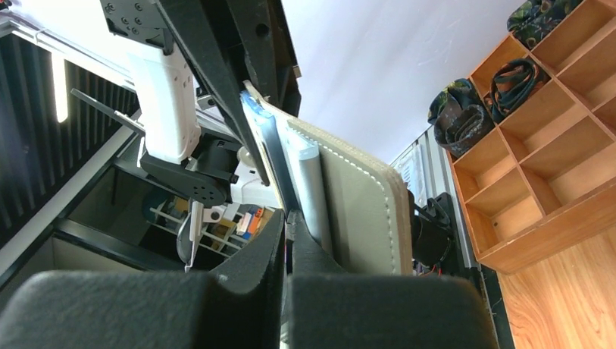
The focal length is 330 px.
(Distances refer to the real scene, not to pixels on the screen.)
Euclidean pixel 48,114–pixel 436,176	379.6 centimeters
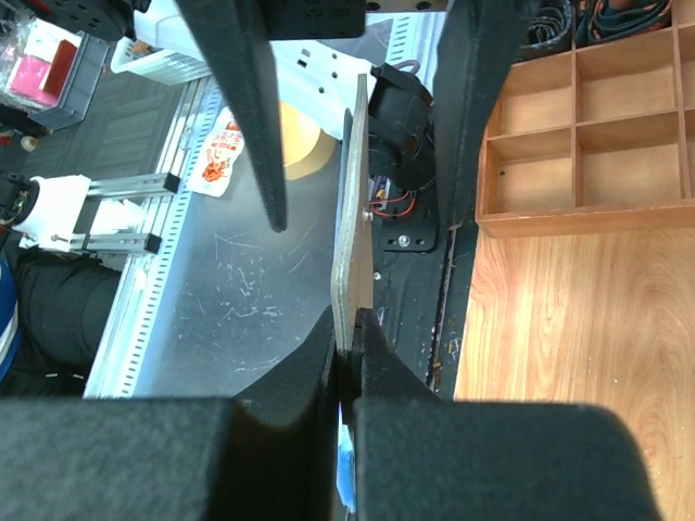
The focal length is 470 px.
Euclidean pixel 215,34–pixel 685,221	40.1 centimeters
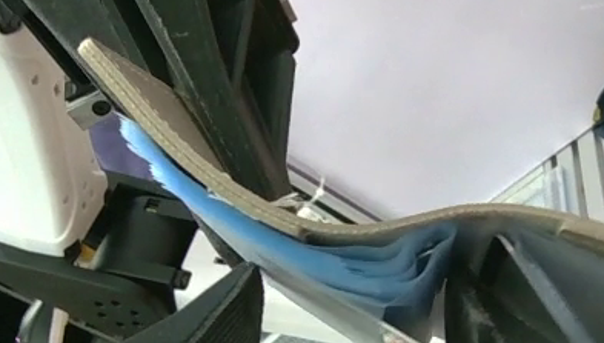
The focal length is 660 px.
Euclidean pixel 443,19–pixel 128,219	36.0 centimeters
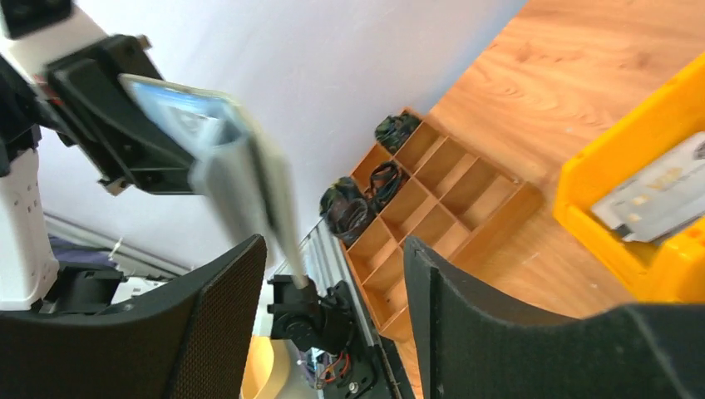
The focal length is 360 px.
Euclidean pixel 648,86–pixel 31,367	53.5 centimeters
